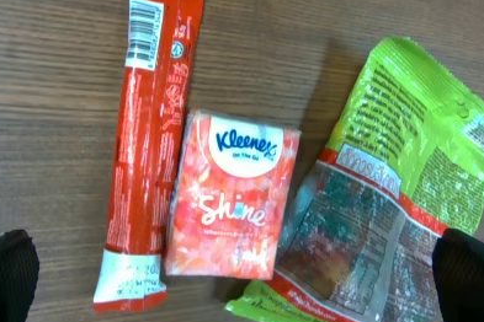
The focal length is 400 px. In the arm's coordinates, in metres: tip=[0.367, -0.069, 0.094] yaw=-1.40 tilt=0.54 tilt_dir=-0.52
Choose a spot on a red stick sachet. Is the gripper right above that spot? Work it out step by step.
Red stick sachet: at (148, 134)
Going straight down, the gripper lands at: (162, 173)
Gap right in the image: about -0.006 m
Gap up in the image: about 0.018 m
Image right, in the arm's axes = (cos(yaw), sin(yaw)) = (cos(-1.40), sin(-1.40)) = (0.170, -0.985)
Image up, in the arm's axes = (-sin(yaw), cos(yaw)) = (0.985, 0.170)
Move = gap right * image right + gap up * image up = -0.006 * (0.170, -0.985) + 0.018 * (0.985, 0.170) = (0.017, 0.009) m
Target = tip + move = (0.367, -0.069) + (0.017, 0.009) = (0.384, -0.060) m
Length of the move = sqrt(0.017^2 + 0.009^2) = 0.019 m
Lined up (within 0.02 m)? 0.019 < 0.02, so yes
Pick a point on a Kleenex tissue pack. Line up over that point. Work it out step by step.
Kleenex tissue pack: at (235, 194)
Going straight down, the gripper lands at: (162, 173)
Gap right in the image: about 0.030 m
Gap up in the image: about -0.008 m
Image right, in the arm's axes = (cos(yaw), sin(yaw)) = (cos(-1.40), sin(-1.40)) = (0.170, -0.985)
Image up, in the arm's axes = (-sin(yaw), cos(yaw)) = (0.985, 0.170)
Move = gap right * image right + gap up * image up = 0.030 * (0.170, -0.985) + (-0.008) * (0.985, 0.170) = (-0.003, -0.031) m
Target = tip + move = (0.367, -0.069) + (-0.003, -0.031) = (0.364, -0.100) m
Length of the move = sqrt((-0.003)^2 + (-0.031)^2) = 0.031 m
Lined up to begin with (within 0.02 m)? 0.031 >= 0.02, so no
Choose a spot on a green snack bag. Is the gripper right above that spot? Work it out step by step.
Green snack bag: at (398, 194)
Going straight down, the gripper lands at: (162, 173)
Gap right in the image: about 0.131 m
Gap up in the image: about -0.019 m
Image right, in the arm's axes = (cos(yaw), sin(yaw)) = (cos(-1.40), sin(-1.40)) = (0.170, -0.985)
Image up, in the arm's axes = (-sin(yaw), cos(yaw)) = (0.985, 0.170)
Move = gap right * image right + gap up * image up = 0.131 * (0.170, -0.985) + (-0.019) * (0.985, 0.170) = (0.004, -0.132) m
Target = tip + move = (0.367, -0.069) + (0.004, -0.132) = (0.371, -0.201) m
Length of the move = sqrt(0.004^2 + (-0.132)^2) = 0.132 m
Lined up (within 0.02 m)? 0.132 >= 0.02, so no
